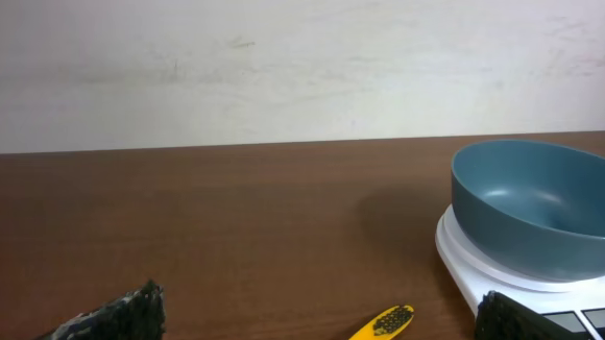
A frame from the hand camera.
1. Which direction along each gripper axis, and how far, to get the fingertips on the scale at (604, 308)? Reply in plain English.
That's 22.8 cm to the right, 13.7 cm down and 13.3 cm forward.
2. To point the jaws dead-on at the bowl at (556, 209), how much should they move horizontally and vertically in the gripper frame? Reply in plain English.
The in-plane displacement from the gripper axis to the bowl at (556, 209) amounts to 24.2 cm to the right and 10.3 cm down.
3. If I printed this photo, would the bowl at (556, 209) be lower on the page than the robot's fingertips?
No.
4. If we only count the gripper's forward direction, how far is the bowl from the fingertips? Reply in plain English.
Still 23.7 cm.
